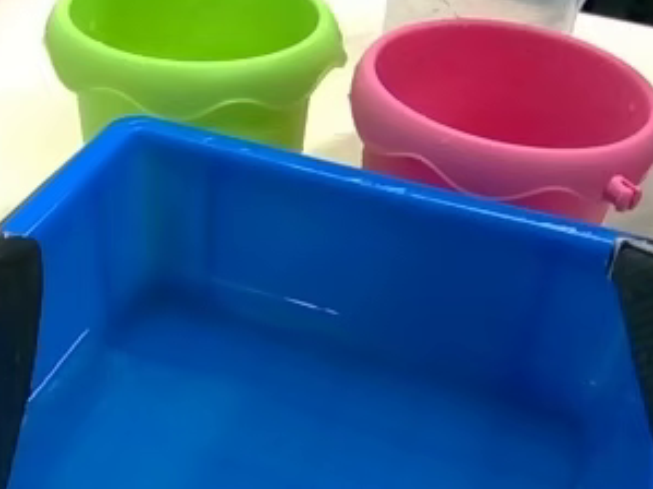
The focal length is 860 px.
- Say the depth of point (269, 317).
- 30.4 cm
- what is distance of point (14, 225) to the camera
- 23.4 cm
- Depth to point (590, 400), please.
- 27.3 cm
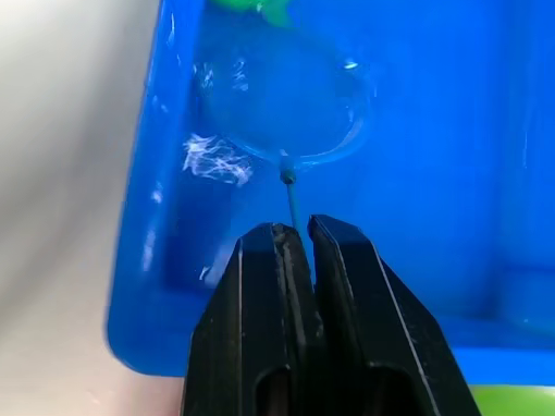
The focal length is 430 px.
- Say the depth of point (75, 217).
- 18.5 cm
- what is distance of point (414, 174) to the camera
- 20.5 cm
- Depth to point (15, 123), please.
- 18.5 cm
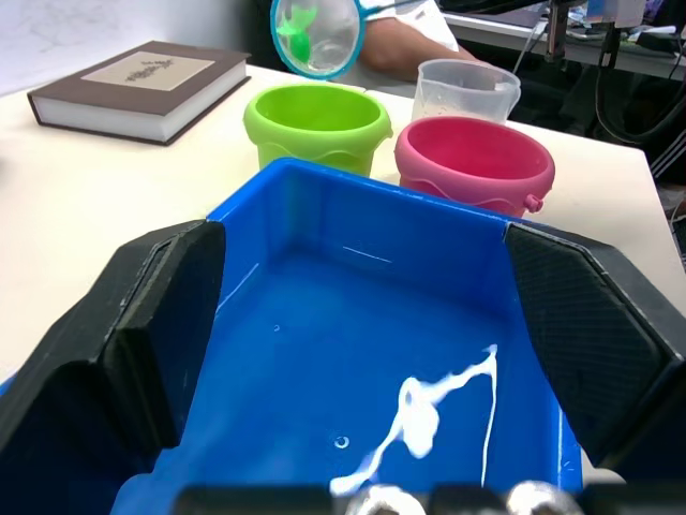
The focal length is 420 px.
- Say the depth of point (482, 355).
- 24.6 cm
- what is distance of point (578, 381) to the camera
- 7.0 cm
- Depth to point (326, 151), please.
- 28.8 cm
